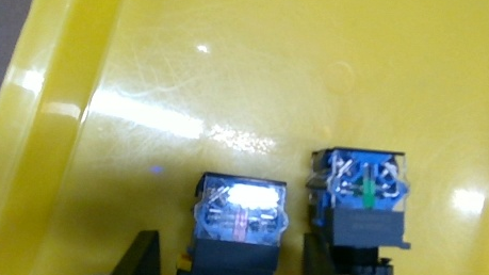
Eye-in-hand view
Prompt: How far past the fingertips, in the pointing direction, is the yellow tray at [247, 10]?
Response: 45 mm

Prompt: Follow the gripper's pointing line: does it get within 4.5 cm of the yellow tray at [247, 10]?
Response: no

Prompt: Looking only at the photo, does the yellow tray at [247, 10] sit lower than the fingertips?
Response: no

